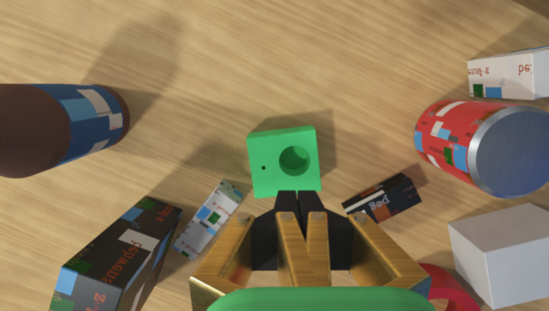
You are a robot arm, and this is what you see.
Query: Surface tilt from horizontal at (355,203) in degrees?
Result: Approx. 89°.
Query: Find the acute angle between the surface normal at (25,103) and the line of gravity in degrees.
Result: Approx. 58°.
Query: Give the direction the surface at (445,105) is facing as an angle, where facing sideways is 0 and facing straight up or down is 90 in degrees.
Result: Approx. 0°.
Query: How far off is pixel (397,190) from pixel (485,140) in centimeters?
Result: Approx. 11.0 centimetres.
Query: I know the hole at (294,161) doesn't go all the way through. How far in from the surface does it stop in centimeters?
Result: Approx. 2.7 centimetres.
